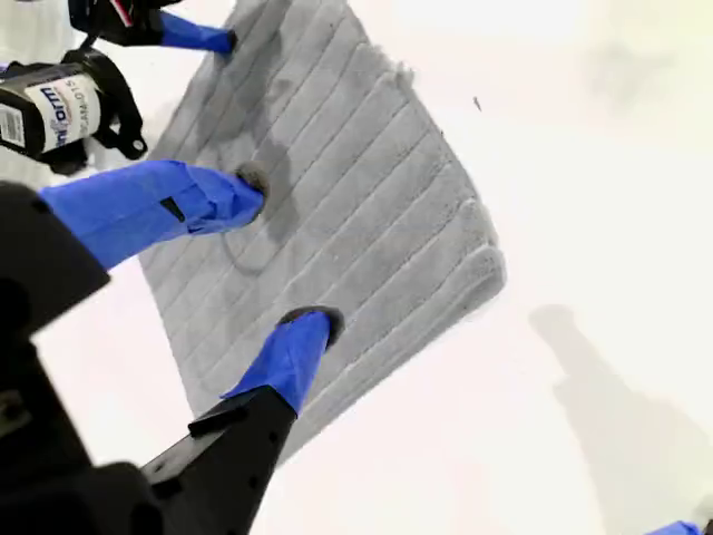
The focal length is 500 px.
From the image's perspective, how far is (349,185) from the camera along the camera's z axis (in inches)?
11.56

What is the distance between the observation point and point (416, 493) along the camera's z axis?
0.265 m

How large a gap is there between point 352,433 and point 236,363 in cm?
11.1

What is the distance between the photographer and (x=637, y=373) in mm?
203

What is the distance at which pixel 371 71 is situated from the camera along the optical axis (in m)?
0.284

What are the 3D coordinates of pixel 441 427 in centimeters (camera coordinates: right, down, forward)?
(4.2, 8.2, 25.8)

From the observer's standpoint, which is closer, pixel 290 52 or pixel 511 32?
pixel 511 32

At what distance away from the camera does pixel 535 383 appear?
9.04 inches

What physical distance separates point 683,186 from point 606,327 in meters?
0.062

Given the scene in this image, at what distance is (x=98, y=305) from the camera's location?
19.56 inches

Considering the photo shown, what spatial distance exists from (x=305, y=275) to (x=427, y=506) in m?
0.147

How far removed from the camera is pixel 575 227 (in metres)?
0.218

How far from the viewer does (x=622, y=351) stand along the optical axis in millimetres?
207

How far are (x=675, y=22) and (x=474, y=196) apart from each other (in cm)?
10.3

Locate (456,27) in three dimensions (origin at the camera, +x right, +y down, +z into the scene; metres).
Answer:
(0.048, -0.119, 0.252)

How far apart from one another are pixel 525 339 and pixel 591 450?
2.07 inches

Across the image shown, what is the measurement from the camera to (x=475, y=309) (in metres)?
0.244

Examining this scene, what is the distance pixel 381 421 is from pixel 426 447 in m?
0.029

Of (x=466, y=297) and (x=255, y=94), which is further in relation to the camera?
(x=255, y=94)

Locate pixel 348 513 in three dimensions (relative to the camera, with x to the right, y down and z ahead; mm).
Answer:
(-7, 142, 292)
